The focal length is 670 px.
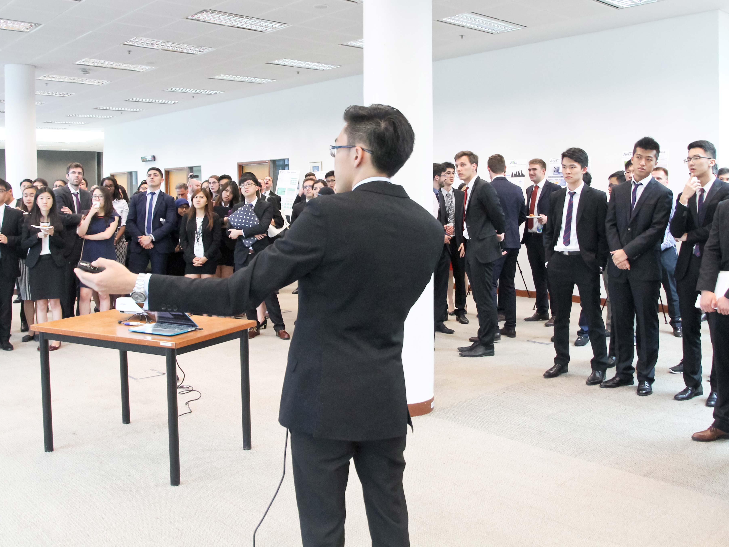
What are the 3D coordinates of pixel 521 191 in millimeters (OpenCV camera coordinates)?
(1660, -863, 7050)

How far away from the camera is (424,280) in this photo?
5.73 feet

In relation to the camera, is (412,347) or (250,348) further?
(250,348)

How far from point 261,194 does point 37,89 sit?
31.1 feet

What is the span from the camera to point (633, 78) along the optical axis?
28.7 ft

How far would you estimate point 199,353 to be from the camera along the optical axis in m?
6.15

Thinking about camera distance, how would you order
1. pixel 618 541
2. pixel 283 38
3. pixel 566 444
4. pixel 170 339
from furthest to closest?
pixel 283 38 > pixel 566 444 > pixel 170 339 > pixel 618 541

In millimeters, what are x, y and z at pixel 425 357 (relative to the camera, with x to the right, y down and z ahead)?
(381, 525, 4157)

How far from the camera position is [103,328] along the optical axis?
3.36 metres

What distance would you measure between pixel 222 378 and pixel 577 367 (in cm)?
283

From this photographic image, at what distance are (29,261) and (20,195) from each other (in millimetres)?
5257

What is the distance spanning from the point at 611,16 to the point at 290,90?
7.27m

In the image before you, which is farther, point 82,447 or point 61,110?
point 61,110

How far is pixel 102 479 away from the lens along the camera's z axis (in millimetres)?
3212

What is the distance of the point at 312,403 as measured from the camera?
5.43 ft

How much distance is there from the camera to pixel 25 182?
23.1 ft

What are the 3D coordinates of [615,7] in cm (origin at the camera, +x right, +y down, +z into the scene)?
(297, -315, 787)

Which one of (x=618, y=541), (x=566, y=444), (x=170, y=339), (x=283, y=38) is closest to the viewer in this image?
(x=618, y=541)

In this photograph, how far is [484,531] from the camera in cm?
264

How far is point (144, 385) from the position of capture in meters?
4.95

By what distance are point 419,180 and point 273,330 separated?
147 inches

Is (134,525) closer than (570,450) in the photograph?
Yes

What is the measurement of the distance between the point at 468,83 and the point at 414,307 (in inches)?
294
